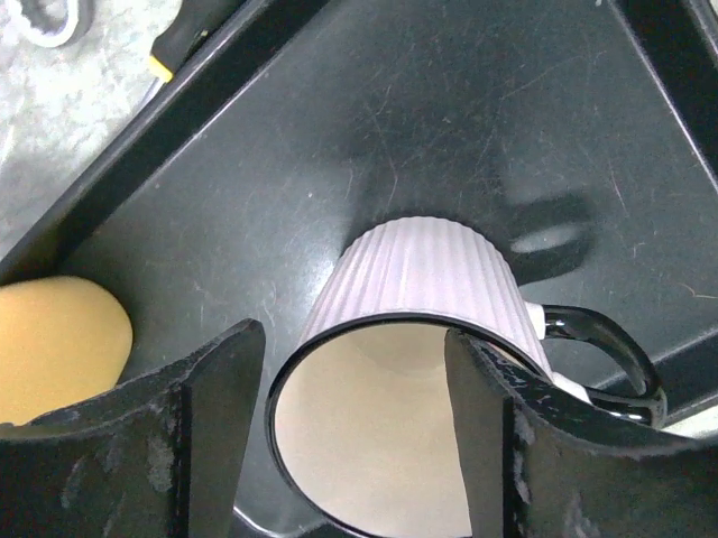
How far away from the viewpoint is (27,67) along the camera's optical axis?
213 mm

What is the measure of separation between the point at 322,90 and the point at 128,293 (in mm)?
145

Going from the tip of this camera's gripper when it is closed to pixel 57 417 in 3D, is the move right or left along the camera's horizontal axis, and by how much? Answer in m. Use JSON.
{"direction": "left", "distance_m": 0.045}

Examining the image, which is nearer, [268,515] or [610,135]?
[610,135]

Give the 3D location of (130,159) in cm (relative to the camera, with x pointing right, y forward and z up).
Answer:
(-9.5, 20.3, 4.5)

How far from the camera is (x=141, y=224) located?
0.769 feet

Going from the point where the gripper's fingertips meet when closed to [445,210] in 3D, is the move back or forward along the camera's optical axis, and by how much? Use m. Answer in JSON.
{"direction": "forward", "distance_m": 0.060}

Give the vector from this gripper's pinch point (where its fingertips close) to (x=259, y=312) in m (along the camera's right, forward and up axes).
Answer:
(-0.048, 0.095, -0.003)

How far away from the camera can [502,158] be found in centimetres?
19.7

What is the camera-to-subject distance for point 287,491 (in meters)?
0.292

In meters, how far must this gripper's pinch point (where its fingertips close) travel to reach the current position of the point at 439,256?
0.041

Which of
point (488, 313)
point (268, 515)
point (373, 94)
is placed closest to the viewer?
point (488, 313)

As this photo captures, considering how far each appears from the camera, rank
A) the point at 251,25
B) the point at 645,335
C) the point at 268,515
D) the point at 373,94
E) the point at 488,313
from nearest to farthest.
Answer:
the point at 488,313
the point at 251,25
the point at 373,94
the point at 645,335
the point at 268,515

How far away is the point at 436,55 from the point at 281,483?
24.8cm

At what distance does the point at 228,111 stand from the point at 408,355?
0.424 feet

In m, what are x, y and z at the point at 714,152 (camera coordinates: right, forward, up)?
(0.135, 0.179, 0.044)

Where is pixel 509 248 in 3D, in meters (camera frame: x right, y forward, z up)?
(0.067, 0.212, 0.009)

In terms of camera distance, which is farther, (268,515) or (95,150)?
(268,515)

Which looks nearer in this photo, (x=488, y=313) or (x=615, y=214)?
(x=488, y=313)

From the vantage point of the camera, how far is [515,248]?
0.693ft

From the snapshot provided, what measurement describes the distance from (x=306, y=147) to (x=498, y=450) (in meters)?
0.158

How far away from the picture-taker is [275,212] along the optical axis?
22.2 centimetres

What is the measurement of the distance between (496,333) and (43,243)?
0.206 meters

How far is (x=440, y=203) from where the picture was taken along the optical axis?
20.9 centimetres

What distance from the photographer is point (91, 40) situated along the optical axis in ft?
0.671

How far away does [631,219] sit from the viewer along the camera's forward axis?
19.9 cm

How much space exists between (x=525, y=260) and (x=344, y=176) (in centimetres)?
8.8
